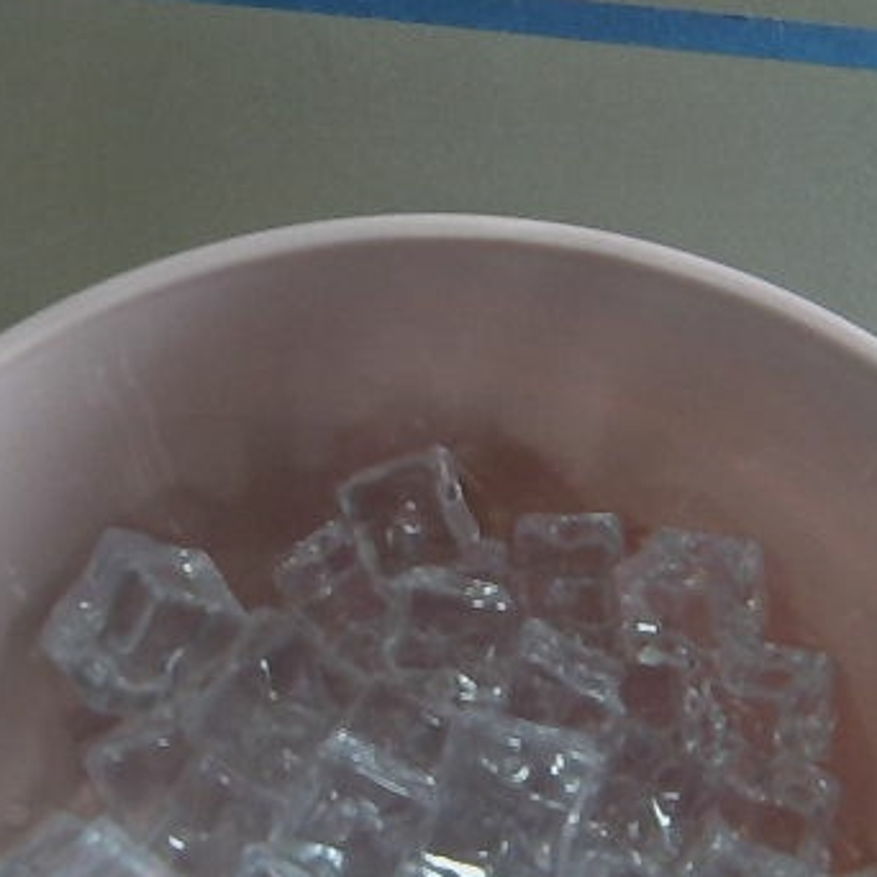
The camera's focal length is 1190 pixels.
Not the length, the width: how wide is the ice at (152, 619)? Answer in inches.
around 1.1 inches
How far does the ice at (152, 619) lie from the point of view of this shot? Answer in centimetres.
around 20.0 centimetres
